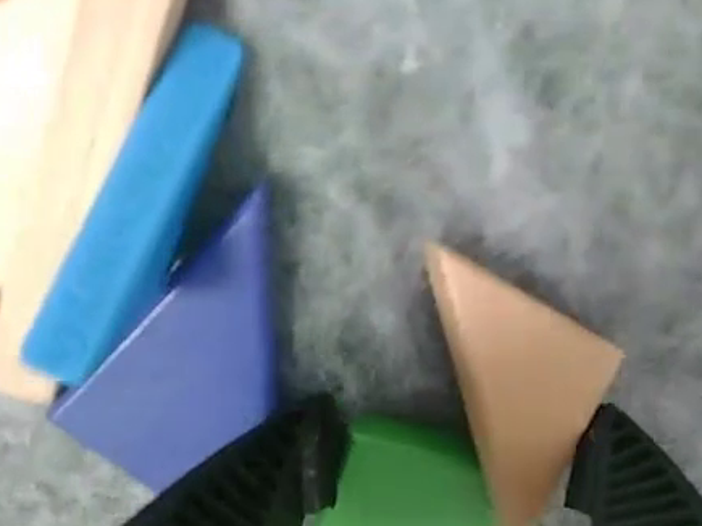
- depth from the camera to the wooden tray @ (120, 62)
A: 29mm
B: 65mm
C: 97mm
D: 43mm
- C
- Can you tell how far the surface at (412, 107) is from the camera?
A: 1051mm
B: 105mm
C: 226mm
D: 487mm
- B
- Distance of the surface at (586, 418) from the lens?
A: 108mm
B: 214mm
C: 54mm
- A
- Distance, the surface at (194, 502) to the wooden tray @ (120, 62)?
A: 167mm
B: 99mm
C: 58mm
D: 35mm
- C
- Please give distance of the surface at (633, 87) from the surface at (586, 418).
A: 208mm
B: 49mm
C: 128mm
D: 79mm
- B
